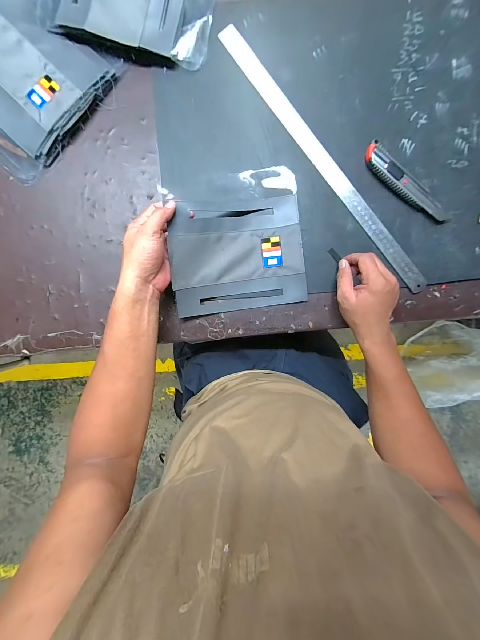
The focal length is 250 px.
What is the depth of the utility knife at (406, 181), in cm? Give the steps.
Opposite edges: (368, 146), (443, 222)
Physical size across the view ≈ 17.5 cm
Size in pixels = √((443 - 368)² + (222 - 146)²) = 107 px
Depth = focal length × physical size / size in pixels = 250 × 17.5 / 107 = 40.9 cm
